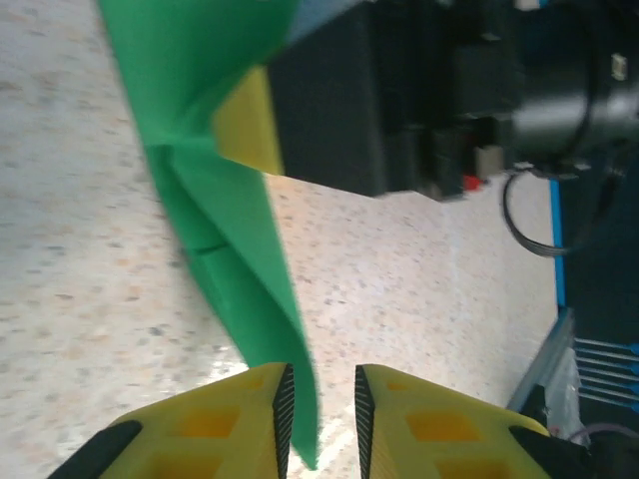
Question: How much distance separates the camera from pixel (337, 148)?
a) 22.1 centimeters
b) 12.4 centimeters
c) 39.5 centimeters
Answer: b

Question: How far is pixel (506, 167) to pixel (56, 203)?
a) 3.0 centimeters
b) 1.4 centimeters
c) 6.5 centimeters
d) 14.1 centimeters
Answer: d

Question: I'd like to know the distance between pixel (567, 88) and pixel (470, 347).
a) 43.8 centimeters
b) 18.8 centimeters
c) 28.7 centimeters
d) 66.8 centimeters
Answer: c

